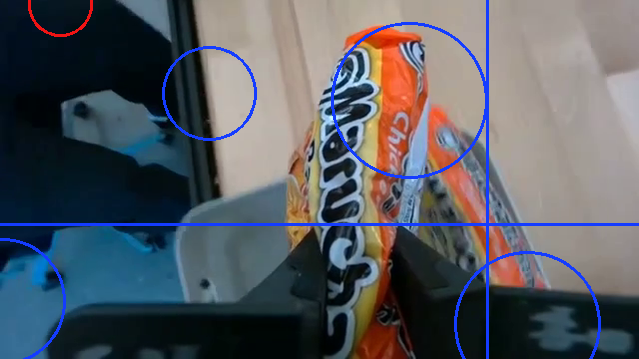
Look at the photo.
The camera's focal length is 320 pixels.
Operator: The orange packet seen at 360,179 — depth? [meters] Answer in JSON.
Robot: {"value_m": 0.077}
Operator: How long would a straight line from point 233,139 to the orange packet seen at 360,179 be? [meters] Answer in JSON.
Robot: {"value_m": 0.212}
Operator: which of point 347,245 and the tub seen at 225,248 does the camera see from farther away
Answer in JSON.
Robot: {"value": "tub seen at 225,248"}
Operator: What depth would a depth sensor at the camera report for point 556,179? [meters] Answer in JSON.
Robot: {"value_m": 0.233}
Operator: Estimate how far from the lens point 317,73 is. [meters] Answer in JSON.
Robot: {"value_m": 0.273}
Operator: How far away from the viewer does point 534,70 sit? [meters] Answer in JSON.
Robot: {"value_m": 0.252}
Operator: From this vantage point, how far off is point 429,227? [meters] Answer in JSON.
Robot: {"value_m": 0.123}
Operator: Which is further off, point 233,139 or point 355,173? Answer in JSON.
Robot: {"value": "point 233,139"}
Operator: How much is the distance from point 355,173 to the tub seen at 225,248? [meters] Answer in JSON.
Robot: {"value_m": 0.200}
